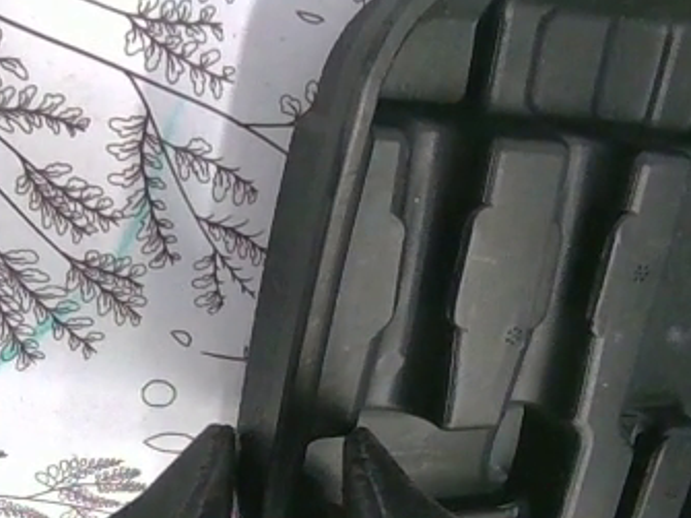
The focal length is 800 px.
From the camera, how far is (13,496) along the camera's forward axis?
0.141m

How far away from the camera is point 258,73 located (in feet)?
0.454

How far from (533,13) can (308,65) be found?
0.125 feet

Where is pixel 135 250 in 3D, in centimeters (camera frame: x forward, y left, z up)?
(13.8, 3.7, 0.1)

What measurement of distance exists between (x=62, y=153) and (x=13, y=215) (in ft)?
0.042

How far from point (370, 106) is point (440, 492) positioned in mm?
78

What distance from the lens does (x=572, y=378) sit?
0.153 metres

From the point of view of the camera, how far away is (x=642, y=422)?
0.168m

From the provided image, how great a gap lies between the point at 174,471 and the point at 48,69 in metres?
0.065

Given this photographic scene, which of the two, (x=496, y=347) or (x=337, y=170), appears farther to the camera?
(x=496, y=347)

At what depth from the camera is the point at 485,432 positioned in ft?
0.510

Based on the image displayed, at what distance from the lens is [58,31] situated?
0.125m

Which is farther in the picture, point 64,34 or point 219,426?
point 219,426

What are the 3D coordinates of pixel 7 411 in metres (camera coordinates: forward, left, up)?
(0.136, 0.060, -0.027)

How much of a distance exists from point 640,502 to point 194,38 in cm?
13.0

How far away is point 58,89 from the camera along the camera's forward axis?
12.7 centimetres

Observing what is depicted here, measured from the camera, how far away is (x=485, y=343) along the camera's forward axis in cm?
14.1

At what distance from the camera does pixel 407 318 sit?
141mm

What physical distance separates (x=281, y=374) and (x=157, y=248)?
0.033m

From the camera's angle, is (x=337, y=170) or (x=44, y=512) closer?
(x=337, y=170)

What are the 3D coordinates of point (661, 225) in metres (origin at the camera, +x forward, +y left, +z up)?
(0.151, -0.058, 0.006)
